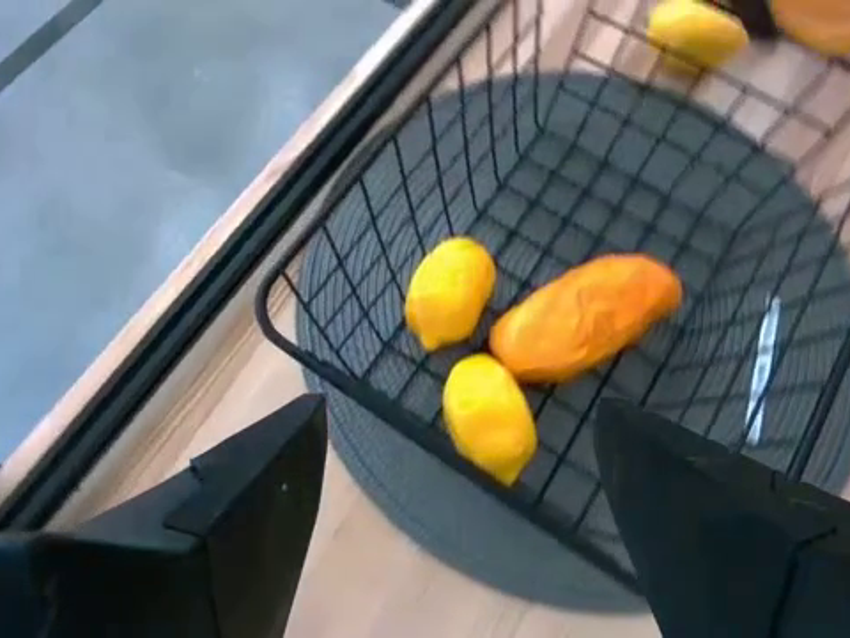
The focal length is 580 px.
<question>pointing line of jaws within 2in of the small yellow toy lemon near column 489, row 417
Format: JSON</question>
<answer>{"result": false}</answer>
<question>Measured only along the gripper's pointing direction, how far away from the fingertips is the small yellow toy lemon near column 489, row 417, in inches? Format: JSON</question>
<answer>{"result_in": 6.7}</answer>
